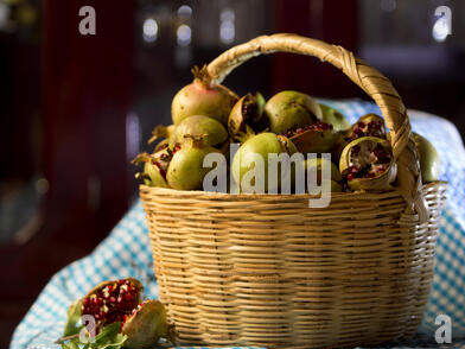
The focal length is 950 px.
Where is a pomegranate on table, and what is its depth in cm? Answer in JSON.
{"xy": [127, 312], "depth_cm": 105.0}
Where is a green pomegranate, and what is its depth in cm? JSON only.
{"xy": [203, 99], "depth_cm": 105.6}
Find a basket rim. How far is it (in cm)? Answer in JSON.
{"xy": [279, 195], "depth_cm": 94.1}
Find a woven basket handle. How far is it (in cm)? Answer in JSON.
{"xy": [360, 78], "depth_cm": 97.0}
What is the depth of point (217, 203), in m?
0.95
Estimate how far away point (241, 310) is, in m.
0.98
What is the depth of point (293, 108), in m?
1.02
